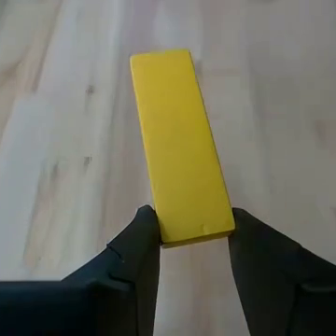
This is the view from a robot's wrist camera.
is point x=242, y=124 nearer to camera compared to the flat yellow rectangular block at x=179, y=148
no
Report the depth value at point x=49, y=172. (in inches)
approx. 9.5 in
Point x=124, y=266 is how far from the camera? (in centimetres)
approx. 6.4 cm
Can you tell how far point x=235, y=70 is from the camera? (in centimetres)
approx. 27.1 cm
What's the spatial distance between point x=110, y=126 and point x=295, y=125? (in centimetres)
approx. 15.0 cm
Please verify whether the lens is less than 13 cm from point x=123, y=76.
no
